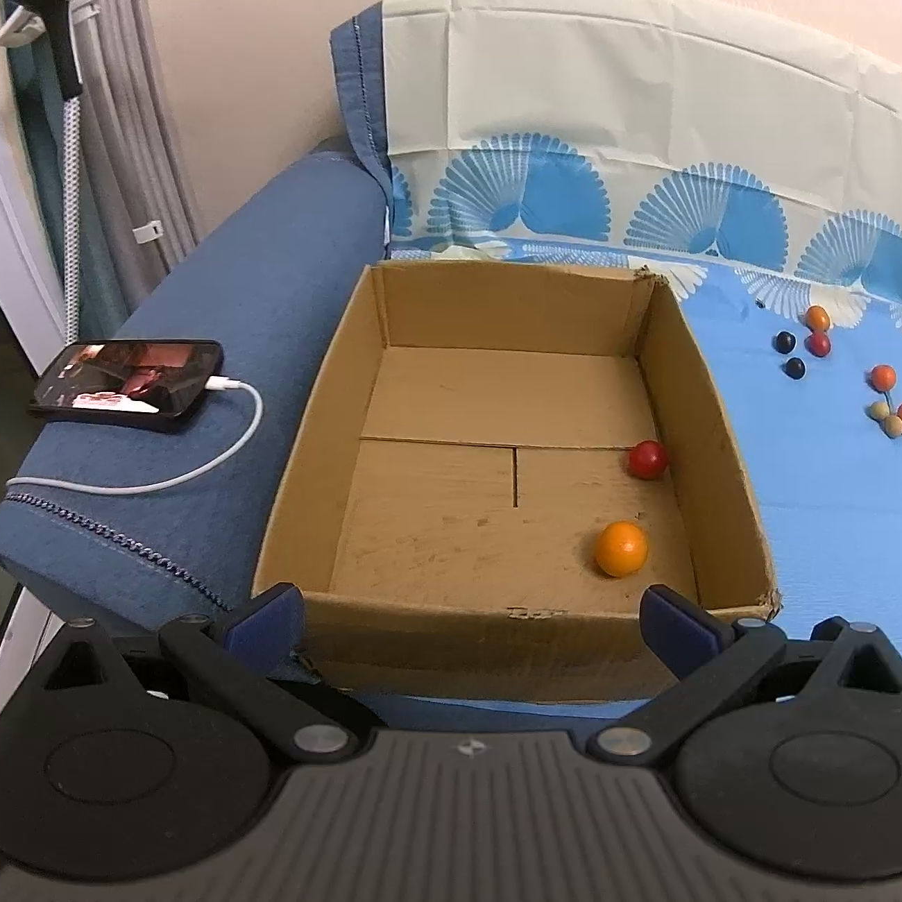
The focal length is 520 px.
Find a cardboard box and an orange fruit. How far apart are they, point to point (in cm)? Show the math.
Cardboard box: pixel (452, 480), depth ≈ 41.7 cm
Orange fruit: pixel (622, 543), depth ≈ 33.5 cm
Offset in the image plane ≈ 12.4 cm
Depth offset = 41.7 - 33.5 = 8.2 cm
Straight-line distance = sqrt(offset in the image plane^2 + depth offset^2) = sqrt(12.4^2 + 8.2^2) = 14.9 cm
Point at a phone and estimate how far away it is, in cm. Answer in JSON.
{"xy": [116, 383], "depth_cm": 28.6}
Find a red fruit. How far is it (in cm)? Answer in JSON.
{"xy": [649, 461], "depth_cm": 40.3}
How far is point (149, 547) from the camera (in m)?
0.245
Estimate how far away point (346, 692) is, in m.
0.328
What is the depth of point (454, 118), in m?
0.584
